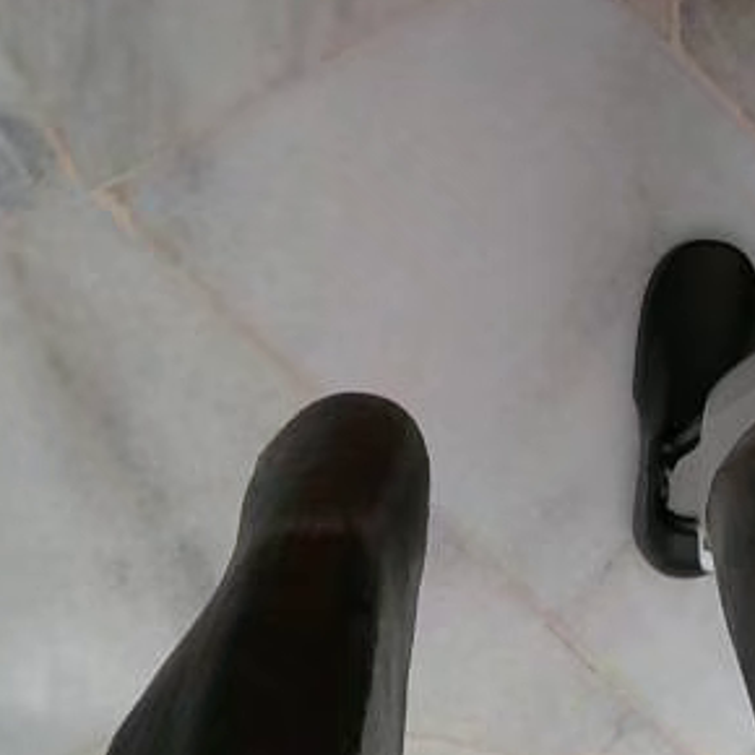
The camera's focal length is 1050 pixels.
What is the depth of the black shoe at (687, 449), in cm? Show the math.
True span ≈ 19.6 cm
Edge pixels: (674, 573), (710, 242)
Span in pixels = sqrt((710 - 674)^2 + (573 - 242)^2) = 333 px
Distance from the camera = focal length * true span / span in pixels = 1050 * 19.6 / 333 = 61.8 cm
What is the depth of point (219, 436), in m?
0.664
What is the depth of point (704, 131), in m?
0.617
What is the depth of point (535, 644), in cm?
66.7
